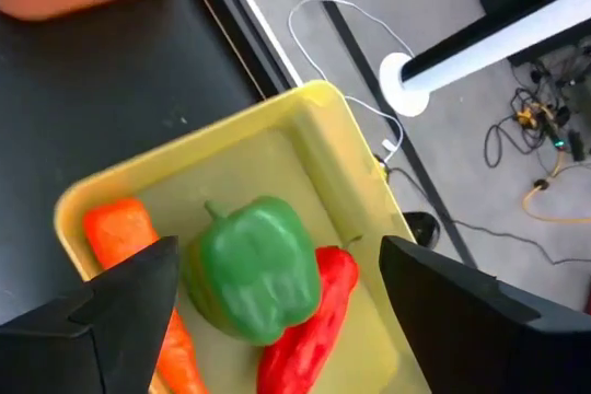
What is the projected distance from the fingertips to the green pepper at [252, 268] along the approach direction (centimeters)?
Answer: Estimated 6.7 centimeters.
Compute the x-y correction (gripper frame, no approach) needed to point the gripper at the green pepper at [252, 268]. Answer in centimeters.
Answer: In gripper coordinates, pointing the fingers straight at the green pepper at [252, 268] calls for a shift of 1.3 centimeters left and 4.7 centimeters down.
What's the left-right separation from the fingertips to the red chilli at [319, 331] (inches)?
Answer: 1.3 inches right, approximately.
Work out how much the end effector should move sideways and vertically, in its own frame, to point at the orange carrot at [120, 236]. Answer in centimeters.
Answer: It's 8.3 centimeters left and 3.3 centimeters down in the gripper's frame.
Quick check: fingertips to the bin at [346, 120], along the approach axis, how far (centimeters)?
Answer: Something like 14.6 centimeters.
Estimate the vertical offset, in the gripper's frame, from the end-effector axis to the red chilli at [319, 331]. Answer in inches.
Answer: The TCP, moving up or down in gripper coordinates to center on the red chilli at [319, 331], needs to go 4.5 inches down.
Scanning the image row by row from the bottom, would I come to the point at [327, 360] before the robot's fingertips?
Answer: Yes.
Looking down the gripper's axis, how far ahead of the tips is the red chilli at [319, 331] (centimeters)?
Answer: It's 9.6 centimeters.
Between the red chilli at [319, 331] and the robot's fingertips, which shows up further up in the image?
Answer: In the image, the robot's fingertips appear further up.
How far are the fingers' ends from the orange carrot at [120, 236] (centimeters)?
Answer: The orange carrot at [120, 236] is 11.7 centimeters away.
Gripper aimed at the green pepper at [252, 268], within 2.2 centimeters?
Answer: no
